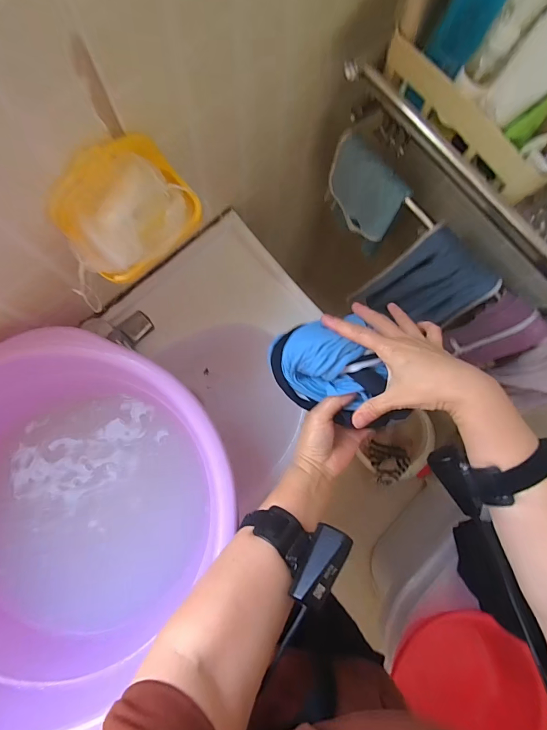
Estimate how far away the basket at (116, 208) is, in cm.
38.5
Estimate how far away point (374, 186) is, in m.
0.61
